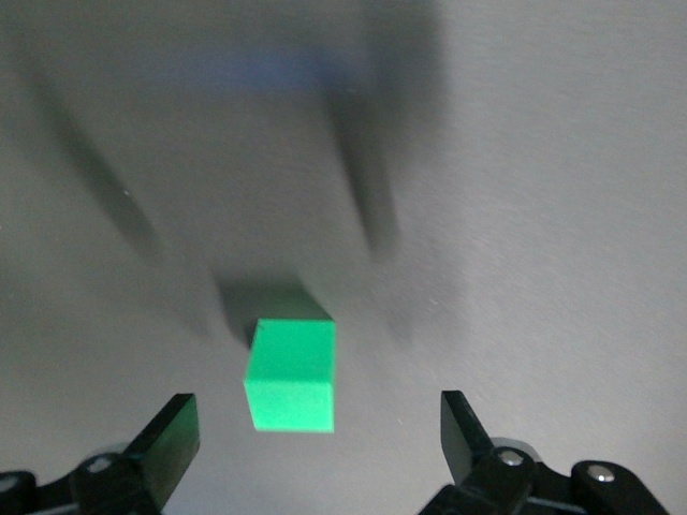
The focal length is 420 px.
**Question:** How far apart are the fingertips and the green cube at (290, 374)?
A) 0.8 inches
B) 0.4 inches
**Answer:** A

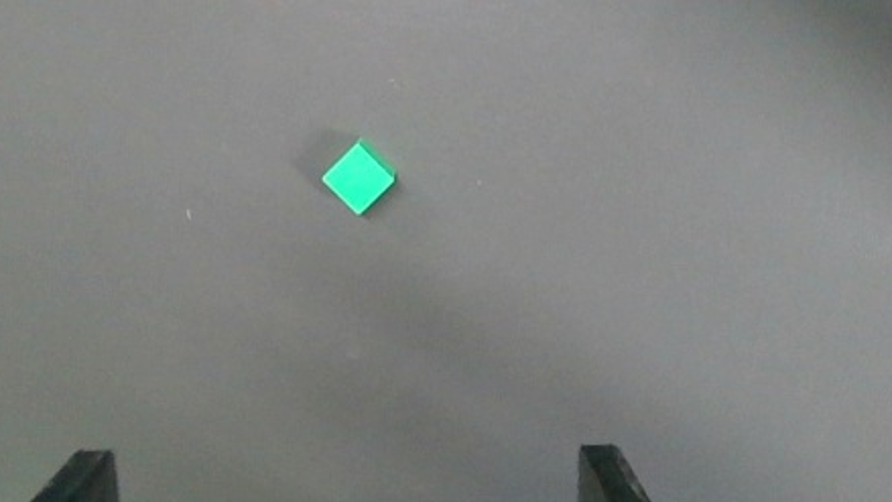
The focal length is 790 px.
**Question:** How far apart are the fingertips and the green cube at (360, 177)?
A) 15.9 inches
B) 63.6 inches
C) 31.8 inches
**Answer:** A

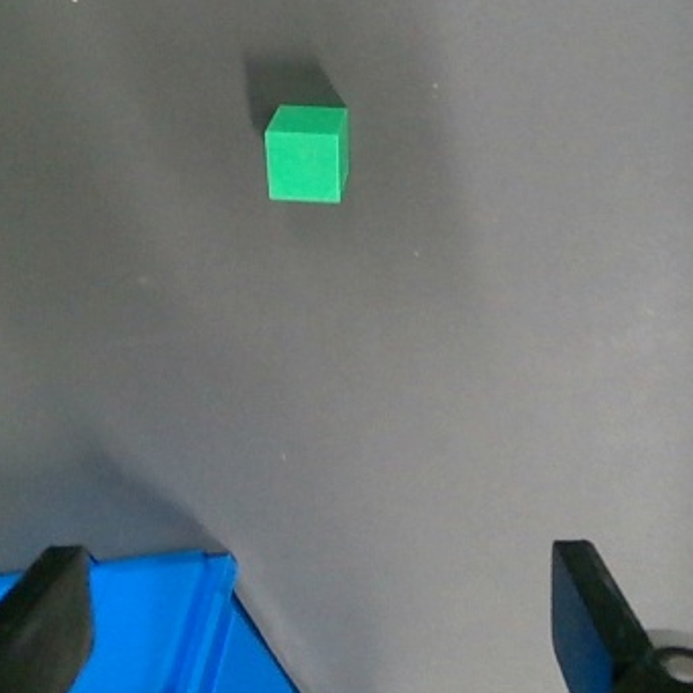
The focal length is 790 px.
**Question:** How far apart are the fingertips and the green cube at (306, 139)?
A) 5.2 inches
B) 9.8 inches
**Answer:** B

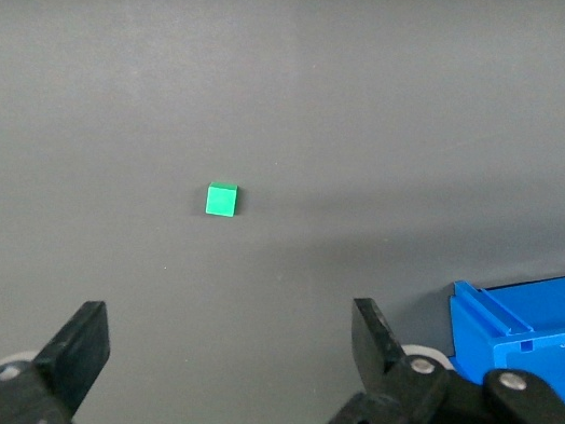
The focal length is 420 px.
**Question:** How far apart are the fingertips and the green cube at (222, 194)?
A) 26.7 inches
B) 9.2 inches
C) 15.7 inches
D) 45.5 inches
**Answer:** C

